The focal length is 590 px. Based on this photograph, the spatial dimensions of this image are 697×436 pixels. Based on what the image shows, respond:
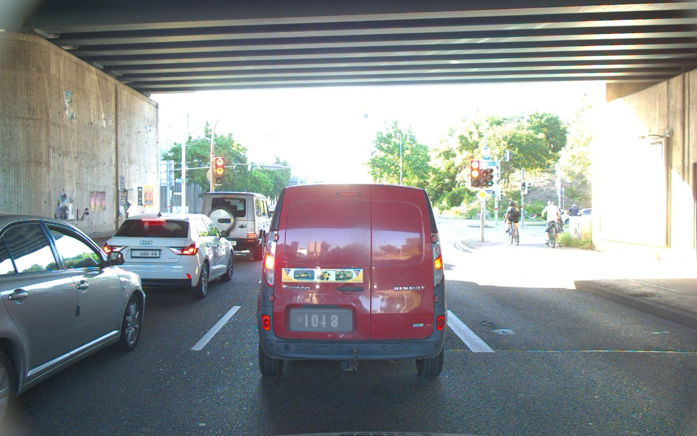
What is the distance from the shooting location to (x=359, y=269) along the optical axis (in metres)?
5.10

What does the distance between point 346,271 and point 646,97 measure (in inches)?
576

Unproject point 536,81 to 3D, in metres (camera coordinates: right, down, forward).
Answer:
(5.64, -3.93, 18.15)

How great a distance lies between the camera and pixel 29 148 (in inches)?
476

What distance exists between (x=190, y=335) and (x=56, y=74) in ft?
27.6

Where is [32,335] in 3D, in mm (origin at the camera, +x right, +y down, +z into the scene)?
(-2299, 819, 4181)

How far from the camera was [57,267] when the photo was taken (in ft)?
15.8

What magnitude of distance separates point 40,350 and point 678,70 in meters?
17.6

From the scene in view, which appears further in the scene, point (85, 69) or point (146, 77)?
point (146, 77)

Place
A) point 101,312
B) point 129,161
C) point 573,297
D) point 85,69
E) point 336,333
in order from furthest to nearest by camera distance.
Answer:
1. point 129,161
2. point 85,69
3. point 573,297
4. point 101,312
5. point 336,333

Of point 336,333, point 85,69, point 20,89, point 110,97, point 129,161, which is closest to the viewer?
point 336,333

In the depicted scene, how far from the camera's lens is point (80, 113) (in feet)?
46.0

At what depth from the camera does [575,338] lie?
288 inches

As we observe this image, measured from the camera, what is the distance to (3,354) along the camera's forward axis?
12.5 ft

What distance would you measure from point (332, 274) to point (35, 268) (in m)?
2.36

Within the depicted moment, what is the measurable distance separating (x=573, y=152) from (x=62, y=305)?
53.6 m

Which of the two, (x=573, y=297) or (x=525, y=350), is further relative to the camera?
(x=573, y=297)

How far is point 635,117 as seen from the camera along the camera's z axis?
17.1 metres

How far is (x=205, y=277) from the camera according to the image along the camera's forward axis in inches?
397

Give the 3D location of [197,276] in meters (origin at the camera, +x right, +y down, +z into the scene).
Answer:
(-2.62, 0.99, 9.79)

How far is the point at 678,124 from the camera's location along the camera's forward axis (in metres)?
15.0

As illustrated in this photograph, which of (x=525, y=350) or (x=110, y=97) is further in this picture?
(x=110, y=97)

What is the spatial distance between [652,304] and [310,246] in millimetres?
6780
